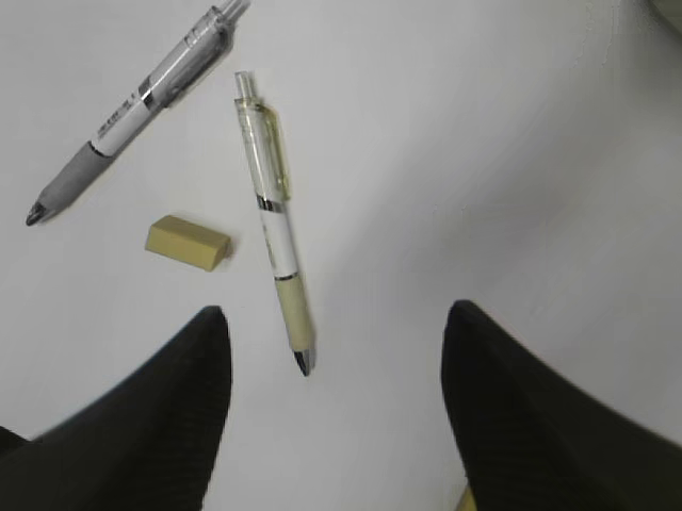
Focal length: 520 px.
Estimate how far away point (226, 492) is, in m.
0.295
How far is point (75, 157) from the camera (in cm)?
23.9
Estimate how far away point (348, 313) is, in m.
0.258
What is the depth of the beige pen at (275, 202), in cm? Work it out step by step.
True size ≈ 14.8 cm
Opposite edges: (248, 72), (311, 370)
Apparent size = sqrt((311 - 248)^2 + (370 - 72)^2) = 305 px
Distance = focal length * true size / apparent size = 520 * 14.8 / 305 = 25.2 cm
